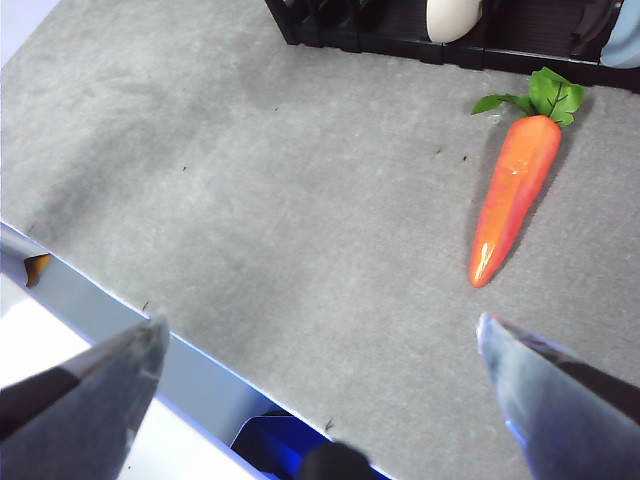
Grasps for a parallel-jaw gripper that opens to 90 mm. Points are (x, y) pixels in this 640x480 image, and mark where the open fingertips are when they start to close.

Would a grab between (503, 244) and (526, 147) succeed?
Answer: No

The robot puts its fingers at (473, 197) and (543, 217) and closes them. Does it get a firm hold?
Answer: Yes

